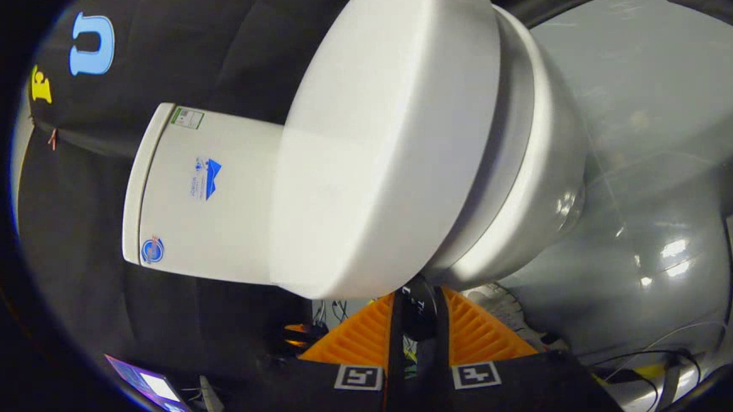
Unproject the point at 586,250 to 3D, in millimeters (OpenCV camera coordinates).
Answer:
(283, 78, 278)

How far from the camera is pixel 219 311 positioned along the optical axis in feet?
3.263

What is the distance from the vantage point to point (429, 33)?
61 millimetres

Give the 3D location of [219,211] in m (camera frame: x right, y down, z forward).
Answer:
(-0.245, 0.015, 0.416)

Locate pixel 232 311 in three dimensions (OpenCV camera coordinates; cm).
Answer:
(-60.5, 53.1, 103.0)

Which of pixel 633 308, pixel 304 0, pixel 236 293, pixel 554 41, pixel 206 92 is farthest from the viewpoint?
pixel 236 293

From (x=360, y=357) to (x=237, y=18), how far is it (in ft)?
2.328

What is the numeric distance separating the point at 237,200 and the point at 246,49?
1.450 feet

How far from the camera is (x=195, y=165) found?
41.1 cm

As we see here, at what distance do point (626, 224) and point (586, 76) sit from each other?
0.251 meters

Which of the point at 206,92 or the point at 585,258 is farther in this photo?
the point at 206,92

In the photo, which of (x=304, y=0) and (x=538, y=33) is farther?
(x=304, y=0)

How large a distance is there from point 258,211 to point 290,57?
1.432ft

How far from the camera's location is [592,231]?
273 millimetres

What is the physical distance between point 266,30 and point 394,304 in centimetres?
67.1

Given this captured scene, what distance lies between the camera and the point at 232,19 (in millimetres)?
439

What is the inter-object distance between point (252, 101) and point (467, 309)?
0.846 metres

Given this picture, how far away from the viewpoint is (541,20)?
1.066 feet

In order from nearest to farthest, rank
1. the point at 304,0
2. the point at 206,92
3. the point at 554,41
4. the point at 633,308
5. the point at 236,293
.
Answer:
the point at 633,308, the point at 554,41, the point at 304,0, the point at 206,92, the point at 236,293

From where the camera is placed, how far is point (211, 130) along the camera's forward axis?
17.11 inches

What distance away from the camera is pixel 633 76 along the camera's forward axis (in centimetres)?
19.7

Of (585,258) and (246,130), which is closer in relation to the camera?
(585,258)

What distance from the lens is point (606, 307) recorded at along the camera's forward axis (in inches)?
9.26
